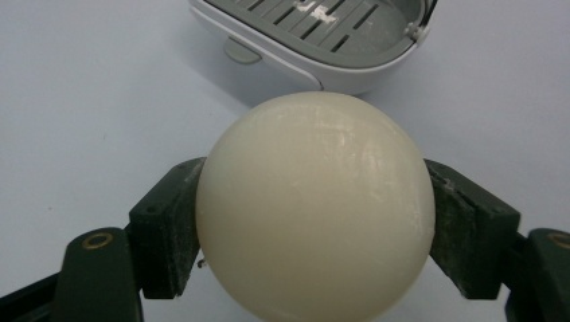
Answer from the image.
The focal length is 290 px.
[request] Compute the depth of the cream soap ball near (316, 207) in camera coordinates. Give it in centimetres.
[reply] 7.2 cm
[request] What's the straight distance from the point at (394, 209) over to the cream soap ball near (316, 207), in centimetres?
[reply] 1.9 cm
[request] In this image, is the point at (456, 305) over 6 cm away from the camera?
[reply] yes
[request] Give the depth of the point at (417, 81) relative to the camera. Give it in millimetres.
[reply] 169 mm
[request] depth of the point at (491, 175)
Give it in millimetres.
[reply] 151 mm
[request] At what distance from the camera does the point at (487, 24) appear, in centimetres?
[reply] 17.2 cm
